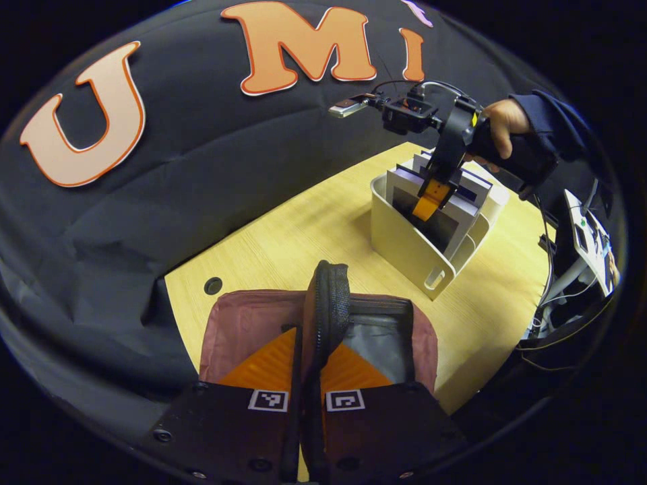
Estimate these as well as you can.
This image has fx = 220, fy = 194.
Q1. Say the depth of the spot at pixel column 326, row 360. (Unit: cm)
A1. 9.6

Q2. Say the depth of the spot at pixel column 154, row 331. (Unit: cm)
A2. 39.5

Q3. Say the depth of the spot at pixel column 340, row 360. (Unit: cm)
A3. 10.1

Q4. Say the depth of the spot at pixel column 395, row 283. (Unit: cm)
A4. 45.3

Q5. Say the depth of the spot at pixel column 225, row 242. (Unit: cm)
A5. 59.0

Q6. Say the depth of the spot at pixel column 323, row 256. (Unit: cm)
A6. 52.2

